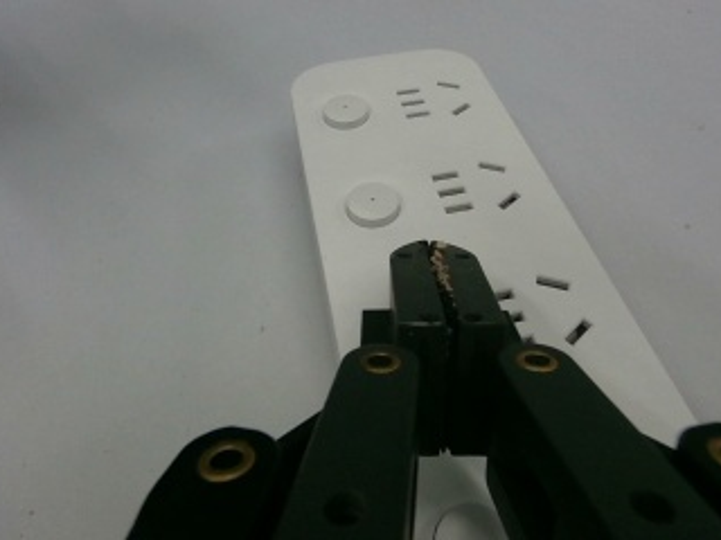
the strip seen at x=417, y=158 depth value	14.3 centimetres.
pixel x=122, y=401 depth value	13.6 centimetres.
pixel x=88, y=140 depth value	20.9 centimetres.
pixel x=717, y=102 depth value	19.8 centimetres.
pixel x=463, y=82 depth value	16.4 centimetres.
